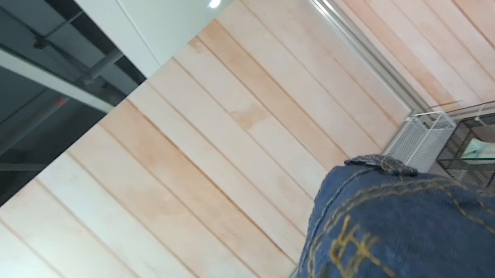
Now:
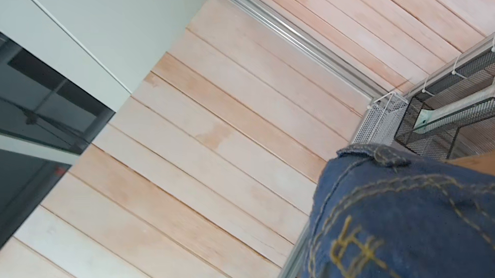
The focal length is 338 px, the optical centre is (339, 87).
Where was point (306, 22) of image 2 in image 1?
[362, 18]
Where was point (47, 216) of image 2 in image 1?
[72, 163]
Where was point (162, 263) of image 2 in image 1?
[180, 234]
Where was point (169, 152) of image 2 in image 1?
[203, 123]
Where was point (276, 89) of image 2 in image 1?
[318, 80]
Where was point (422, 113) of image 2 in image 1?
[473, 142]
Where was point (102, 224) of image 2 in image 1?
[125, 183]
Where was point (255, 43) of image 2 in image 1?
[304, 29]
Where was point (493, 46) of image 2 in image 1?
out of view
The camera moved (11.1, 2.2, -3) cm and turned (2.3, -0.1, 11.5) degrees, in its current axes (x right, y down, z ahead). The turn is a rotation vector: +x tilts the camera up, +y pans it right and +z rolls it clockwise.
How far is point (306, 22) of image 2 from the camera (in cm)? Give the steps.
Same point in image 1: (362, 18)
Lens distortion: small, but non-square pixels can throw off triangulation
Estimated depth ≈ 84.2 cm
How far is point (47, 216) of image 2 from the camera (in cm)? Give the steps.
Same point in image 1: (72, 163)
Lens distortion: small, but non-square pixels can throw off triangulation
Estimated depth ≈ 68.2 cm
